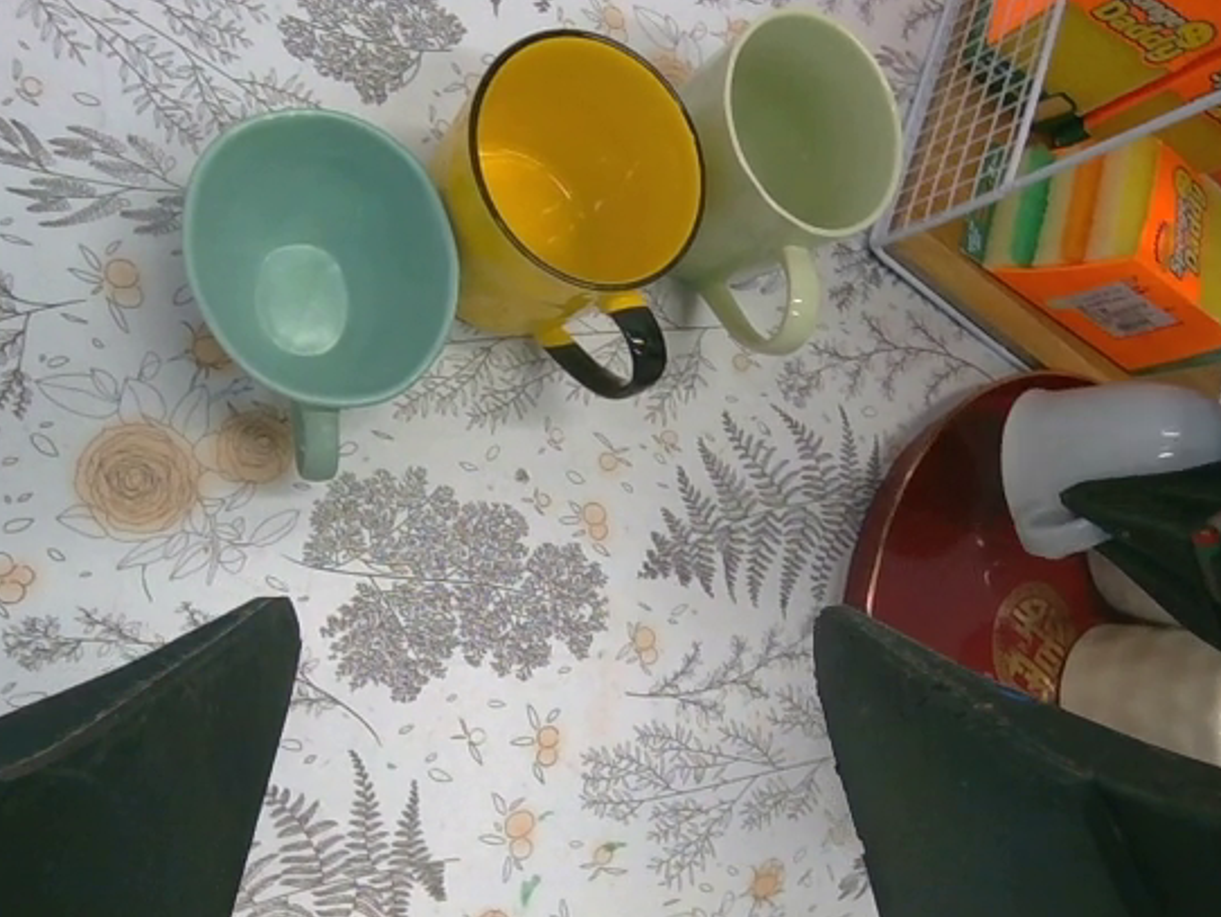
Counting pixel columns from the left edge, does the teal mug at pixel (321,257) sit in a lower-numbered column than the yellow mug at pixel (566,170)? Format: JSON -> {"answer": "yes"}
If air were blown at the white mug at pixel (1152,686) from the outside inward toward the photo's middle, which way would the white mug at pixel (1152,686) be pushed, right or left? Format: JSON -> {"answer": "left"}
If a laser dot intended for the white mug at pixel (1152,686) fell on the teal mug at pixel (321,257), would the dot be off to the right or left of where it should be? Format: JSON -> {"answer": "left"}
